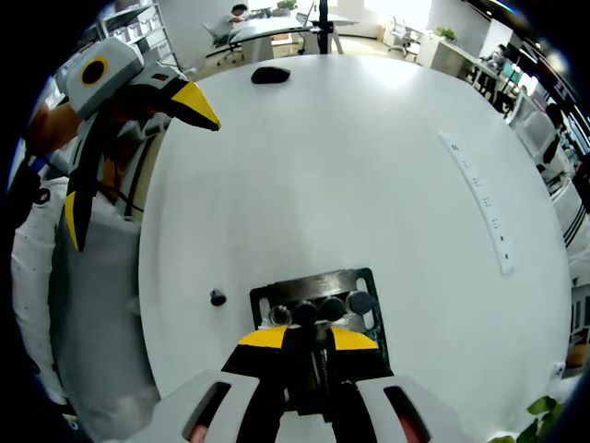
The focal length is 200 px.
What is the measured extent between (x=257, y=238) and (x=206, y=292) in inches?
3.66

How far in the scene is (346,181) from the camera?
0.253m

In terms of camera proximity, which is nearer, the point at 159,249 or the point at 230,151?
the point at 159,249

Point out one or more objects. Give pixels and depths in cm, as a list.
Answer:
- dark stopper [218,296]: 19.7 cm

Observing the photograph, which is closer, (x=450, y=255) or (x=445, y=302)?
(x=445, y=302)

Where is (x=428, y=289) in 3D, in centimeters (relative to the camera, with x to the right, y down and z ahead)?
(15.4, 6.7, 20.1)

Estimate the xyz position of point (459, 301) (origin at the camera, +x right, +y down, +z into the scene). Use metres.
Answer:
(0.210, 0.089, 0.191)

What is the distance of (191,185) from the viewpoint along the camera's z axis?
0.860ft

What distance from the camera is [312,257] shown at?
220 millimetres

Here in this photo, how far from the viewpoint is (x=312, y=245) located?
22.4 centimetres

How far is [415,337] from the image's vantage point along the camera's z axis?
0.182m

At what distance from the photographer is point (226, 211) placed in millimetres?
243

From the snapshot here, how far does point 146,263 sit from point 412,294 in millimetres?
370

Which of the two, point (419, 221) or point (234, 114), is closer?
point (419, 221)

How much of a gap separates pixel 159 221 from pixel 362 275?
30.0cm

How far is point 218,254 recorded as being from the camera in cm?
22.4

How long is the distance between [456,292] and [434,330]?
6.2cm

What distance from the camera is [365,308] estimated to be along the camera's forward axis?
140 millimetres
